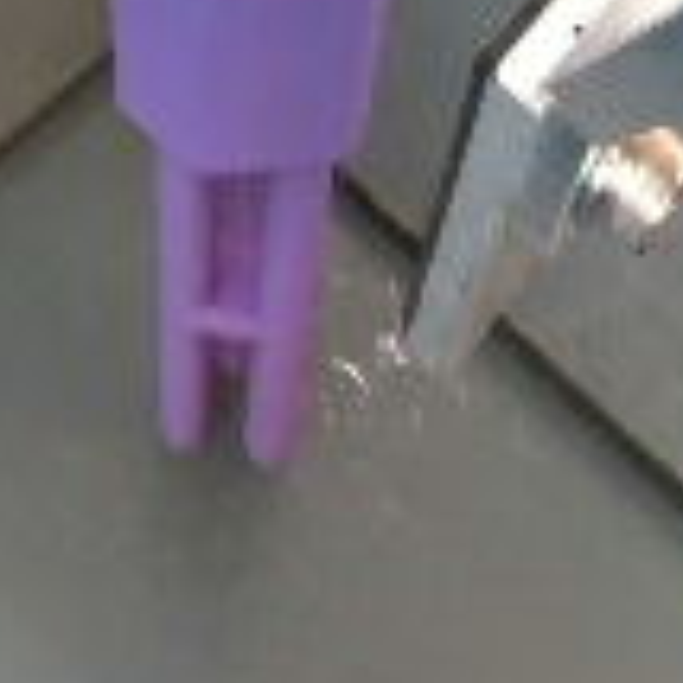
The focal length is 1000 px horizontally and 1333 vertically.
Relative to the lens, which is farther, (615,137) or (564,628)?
(564,628)

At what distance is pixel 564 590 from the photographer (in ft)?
1.015

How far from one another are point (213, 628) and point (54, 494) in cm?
5.7

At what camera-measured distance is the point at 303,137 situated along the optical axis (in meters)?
0.210

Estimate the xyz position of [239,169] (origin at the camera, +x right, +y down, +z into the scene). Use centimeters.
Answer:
(-2.2, -2.8, 21.3)

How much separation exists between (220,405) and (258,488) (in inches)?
0.97

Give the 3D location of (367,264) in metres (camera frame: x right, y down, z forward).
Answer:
(0.008, -0.020, 0.350)

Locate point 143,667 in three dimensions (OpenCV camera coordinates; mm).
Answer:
(-55, 68, 278)

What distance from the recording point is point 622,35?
0.102 meters

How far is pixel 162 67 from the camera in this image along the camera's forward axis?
0.651ft

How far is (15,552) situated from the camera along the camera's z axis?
286mm

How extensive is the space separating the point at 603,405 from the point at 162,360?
5.30 inches

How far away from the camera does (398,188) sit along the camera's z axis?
13.54 inches

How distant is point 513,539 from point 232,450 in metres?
0.085

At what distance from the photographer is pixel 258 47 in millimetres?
192

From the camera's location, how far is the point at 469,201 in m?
0.120

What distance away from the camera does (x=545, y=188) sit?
0.113 metres

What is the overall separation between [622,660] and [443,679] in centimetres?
5.1

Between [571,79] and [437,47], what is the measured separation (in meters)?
0.241
